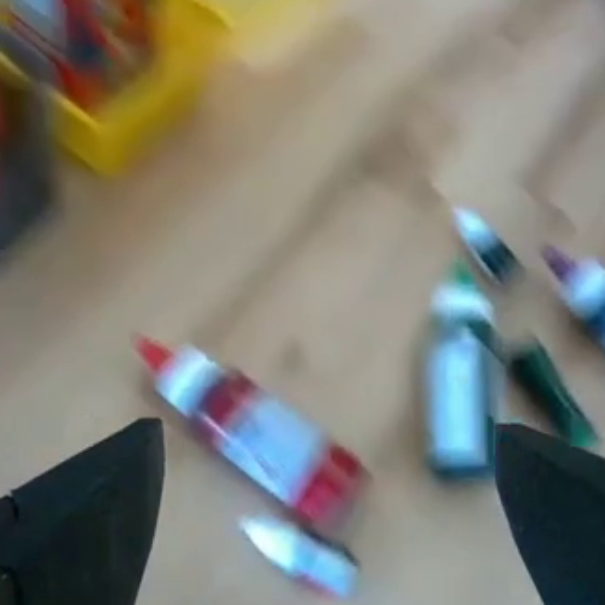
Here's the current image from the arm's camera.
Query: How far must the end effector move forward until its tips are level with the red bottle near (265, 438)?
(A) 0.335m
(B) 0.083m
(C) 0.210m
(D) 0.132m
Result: D
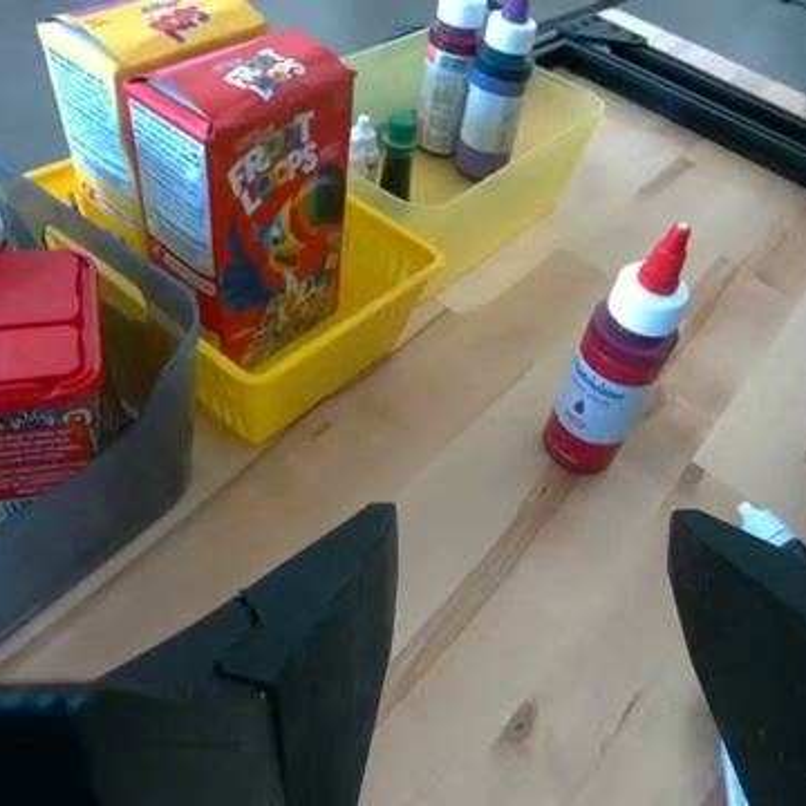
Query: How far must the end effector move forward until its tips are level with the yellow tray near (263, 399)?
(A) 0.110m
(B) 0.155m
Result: B
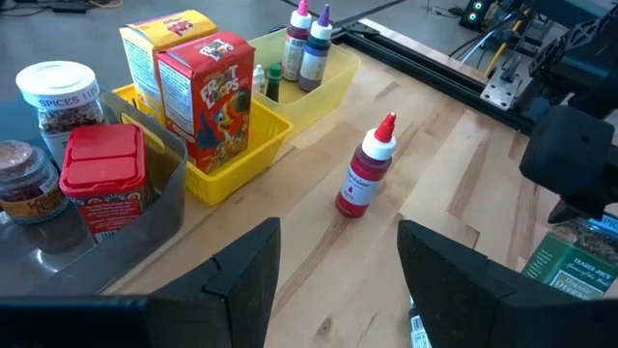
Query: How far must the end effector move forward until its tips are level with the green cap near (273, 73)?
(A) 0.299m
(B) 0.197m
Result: A
